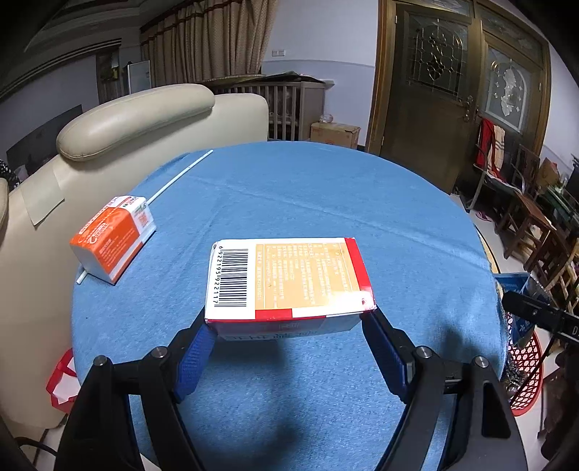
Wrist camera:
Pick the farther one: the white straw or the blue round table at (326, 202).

white straw

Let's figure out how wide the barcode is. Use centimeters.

1.6

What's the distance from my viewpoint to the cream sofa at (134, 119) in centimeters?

37.9

